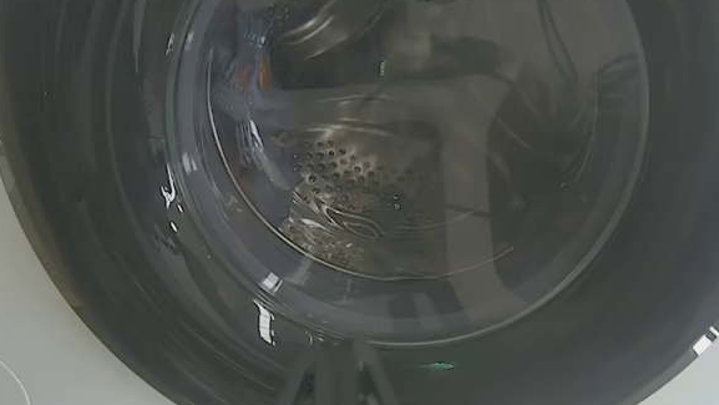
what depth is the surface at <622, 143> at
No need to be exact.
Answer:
37 centimeters
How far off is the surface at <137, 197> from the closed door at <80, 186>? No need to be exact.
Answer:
3 centimeters
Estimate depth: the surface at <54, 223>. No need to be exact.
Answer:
37 centimeters
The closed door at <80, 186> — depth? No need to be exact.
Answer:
37 centimeters
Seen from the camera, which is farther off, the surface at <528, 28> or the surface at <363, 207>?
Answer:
The surface at <363, 207>
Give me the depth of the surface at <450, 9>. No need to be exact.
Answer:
37 centimeters
